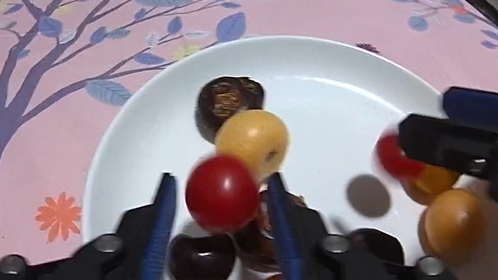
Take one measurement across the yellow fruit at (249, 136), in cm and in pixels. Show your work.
True span ≈ 4.0 cm
Edge pixels: (226, 120), (283, 161)
Apparent span = sqrt((283 - 226)^2 + (161 - 120)^2) = 70 px
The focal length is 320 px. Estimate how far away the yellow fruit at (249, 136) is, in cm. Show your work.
Distance from the camera = focal length * true span / apparent span = 320 * 4.0 / 70 = 18.3 cm
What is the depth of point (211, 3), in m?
0.344
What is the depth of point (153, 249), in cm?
8.0
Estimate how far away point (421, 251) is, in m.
0.151
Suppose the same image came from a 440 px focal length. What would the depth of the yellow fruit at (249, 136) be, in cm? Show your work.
Distance from the camera = focal length * true span / apparent span = 440 * 4.0 / 70 = 25.1 cm
